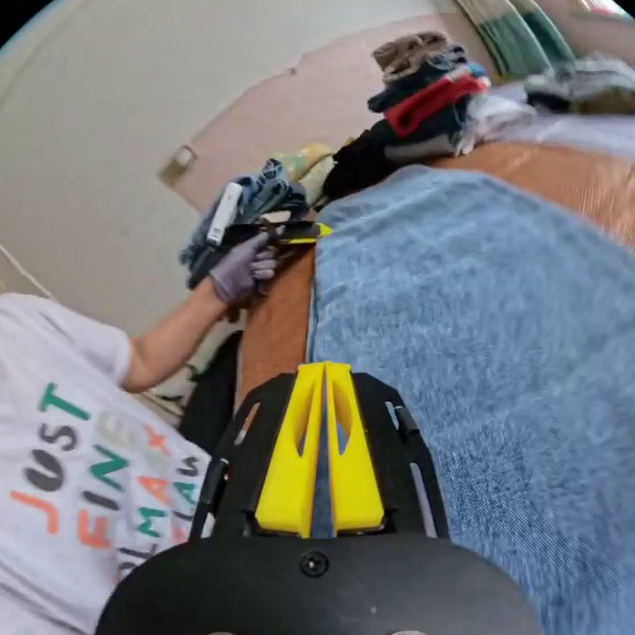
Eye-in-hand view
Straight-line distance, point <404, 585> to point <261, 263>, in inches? 14 inches
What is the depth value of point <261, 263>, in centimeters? 35 centimeters
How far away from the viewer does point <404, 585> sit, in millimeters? 29 millimeters
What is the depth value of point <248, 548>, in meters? 0.04 meters
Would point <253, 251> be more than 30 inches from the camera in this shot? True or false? false
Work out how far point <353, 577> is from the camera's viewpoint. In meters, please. 0.03 meters
